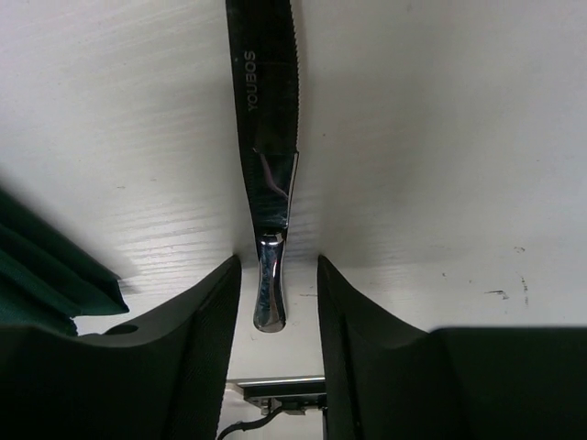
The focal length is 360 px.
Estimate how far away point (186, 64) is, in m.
0.079
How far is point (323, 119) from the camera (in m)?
0.091
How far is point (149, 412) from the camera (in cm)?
6.1
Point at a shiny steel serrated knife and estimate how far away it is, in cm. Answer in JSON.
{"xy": [263, 54], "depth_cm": 7.5}
